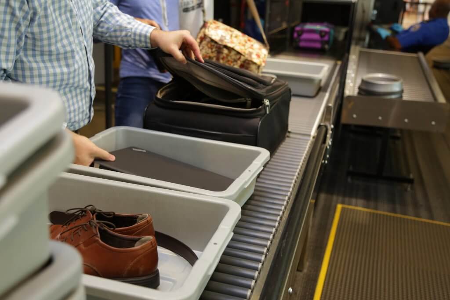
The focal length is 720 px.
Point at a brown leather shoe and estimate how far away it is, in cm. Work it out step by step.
Pixel: (111, 251)
Edge pixels: (53, 225), (158, 273)
Apparent size = √((158 − 53)² + (273 − 225)²) = 115 px
Actual size ≈ 24.7 cm
Distance from the camera = focal length × actual size / apparent size = 720 × 24.7 / 115 = 154.6 cm
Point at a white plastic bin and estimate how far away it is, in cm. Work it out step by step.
Pixel: (185, 153)
Edge pixels: (70, 165), (261, 169)
Apparent size = √((261 − 70)² + (169 − 165)²) = 191 px
Actual size ≈ 55.4 cm
Distance from the camera = focal length × actual size / apparent size = 720 × 55.4 / 191 = 208.8 cm
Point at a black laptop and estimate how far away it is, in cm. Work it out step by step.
Pixel: (165, 170)
Edge pixels: (96, 160), (230, 183)
Apparent size = √((230 − 96)² + (183 − 160)²) = 136 px
Actual size ≈ 37.2 cm
Distance from the camera = focal length × actual size / apparent size = 720 × 37.2 / 136 = 196.9 cm
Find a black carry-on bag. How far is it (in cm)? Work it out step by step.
Pixel: (221, 105)
Edge pixels: (156, 95), (288, 114)
Apparent size = √((288 − 156)² + (114 − 95)²) = 133 px
Actual size ≈ 40.5 cm
Distance from the camera = focal length × actual size / apparent size = 720 × 40.5 / 133 = 219.2 cm
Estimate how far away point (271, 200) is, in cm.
199.0
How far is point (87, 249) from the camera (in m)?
1.518
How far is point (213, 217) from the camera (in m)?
1.673
